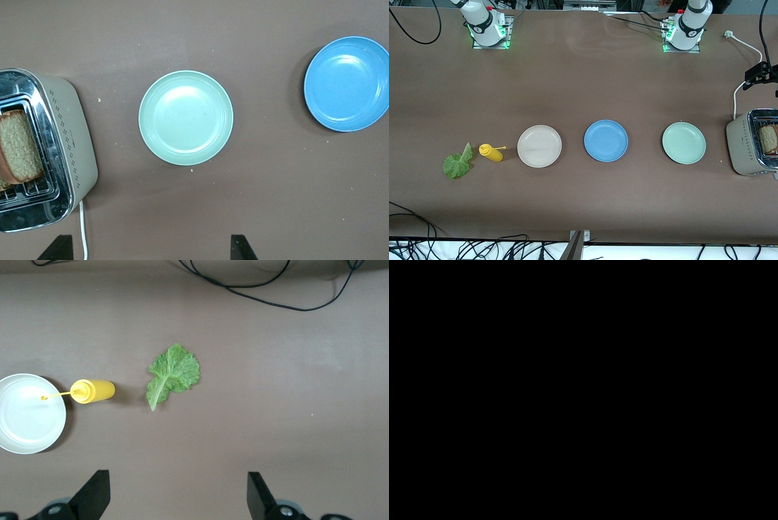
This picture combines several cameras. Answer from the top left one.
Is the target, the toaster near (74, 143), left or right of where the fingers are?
left
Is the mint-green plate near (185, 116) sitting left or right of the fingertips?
right
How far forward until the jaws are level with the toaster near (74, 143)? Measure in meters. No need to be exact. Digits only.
0.31
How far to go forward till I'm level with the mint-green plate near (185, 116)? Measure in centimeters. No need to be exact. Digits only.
42
